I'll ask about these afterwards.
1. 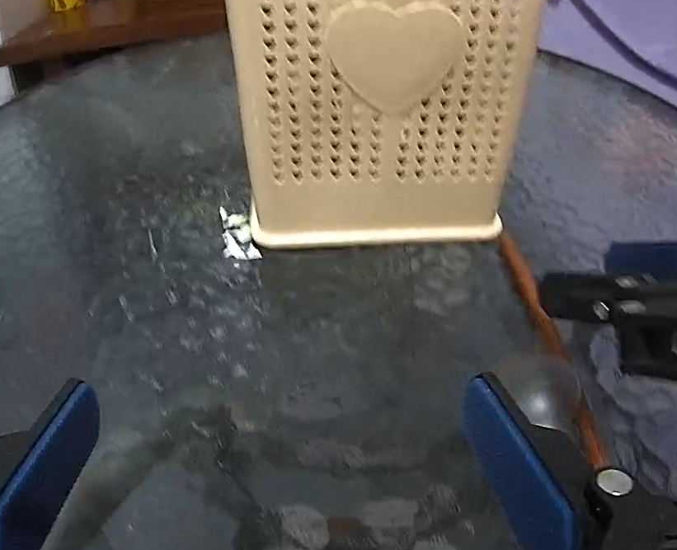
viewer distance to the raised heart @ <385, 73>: 19.6 centimetres
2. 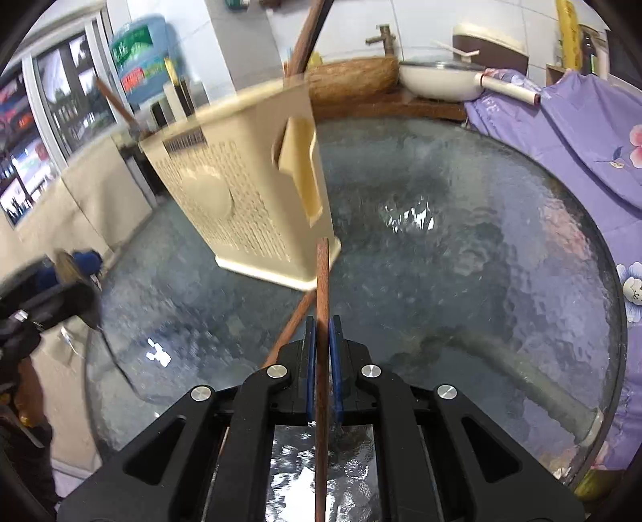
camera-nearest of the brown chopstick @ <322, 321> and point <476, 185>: the brown chopstick @ <322, 321>
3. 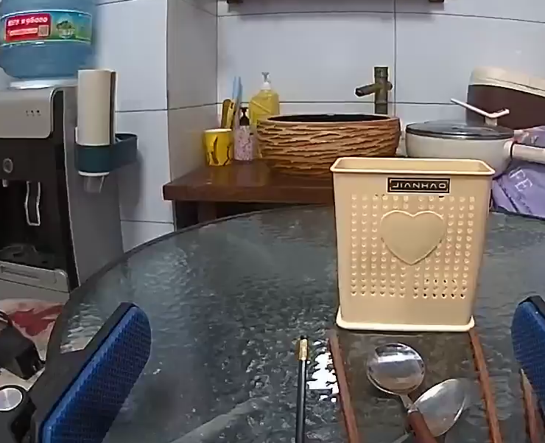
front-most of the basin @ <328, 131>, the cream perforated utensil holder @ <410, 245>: the cream perforated utensil holder
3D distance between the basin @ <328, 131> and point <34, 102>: 67.7 centimetres
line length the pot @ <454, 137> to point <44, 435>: 103.6 centimetres
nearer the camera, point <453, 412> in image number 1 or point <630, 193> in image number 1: point <453, 412> in image number 1
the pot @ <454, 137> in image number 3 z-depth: 97.0 centimetres
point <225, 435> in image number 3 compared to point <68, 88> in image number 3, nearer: point <225, 435> in image number 3
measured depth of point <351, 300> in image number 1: 22.8 centimetres
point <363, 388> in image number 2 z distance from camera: 7.3 centimetres
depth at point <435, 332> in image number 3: 40.5 centimetres
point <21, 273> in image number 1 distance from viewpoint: 23.4 centimetres
